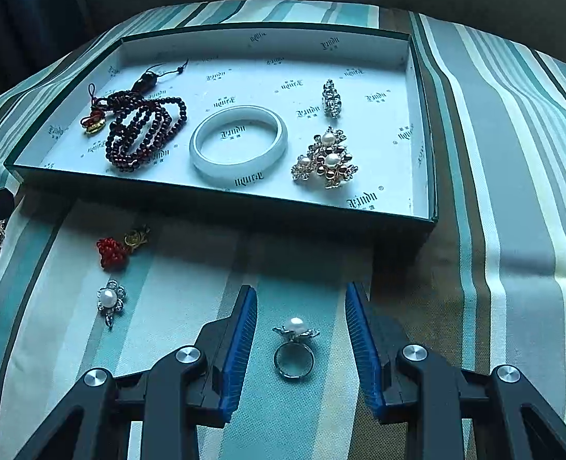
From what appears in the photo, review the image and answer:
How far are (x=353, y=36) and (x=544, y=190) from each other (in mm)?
216

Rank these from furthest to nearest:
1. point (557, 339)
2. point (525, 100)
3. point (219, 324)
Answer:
point (525, 100) > point (557, 339) > point (219, 324)

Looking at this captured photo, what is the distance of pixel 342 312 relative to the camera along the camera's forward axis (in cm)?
15.3

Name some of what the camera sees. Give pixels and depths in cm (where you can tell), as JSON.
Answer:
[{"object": "red-and-gold charm", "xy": [93, 122], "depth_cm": 24.5}, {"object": "crystal pin", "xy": [332, 99], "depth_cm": 22.6}, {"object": "white bangle", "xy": [238, 145]}, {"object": "red knot charm", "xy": [119, 249], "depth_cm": 17.2}, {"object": "pearl flower brooch", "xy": [110, 301], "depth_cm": 15.9}, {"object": "shallow green box", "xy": [220, 200], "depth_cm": 15.7}]

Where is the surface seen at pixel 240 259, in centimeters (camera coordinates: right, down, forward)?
(-2.3, 1.6, 17.3)

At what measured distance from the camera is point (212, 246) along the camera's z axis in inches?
7.04

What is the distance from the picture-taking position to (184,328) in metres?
0.155

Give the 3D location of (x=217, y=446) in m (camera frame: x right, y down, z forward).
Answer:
(-0.032, 0.102, 0.122)

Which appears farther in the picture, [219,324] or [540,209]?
[540,209]

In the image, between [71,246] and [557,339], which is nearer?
[557,339]

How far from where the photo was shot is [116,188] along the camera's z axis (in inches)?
6.87

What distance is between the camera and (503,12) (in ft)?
1.504

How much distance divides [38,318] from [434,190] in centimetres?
25.2

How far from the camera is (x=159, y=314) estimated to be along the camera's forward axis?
6.29 inches

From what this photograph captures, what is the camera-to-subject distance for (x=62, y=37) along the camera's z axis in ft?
1.967

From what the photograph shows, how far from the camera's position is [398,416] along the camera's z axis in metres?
0.063

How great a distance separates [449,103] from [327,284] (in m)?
0.197
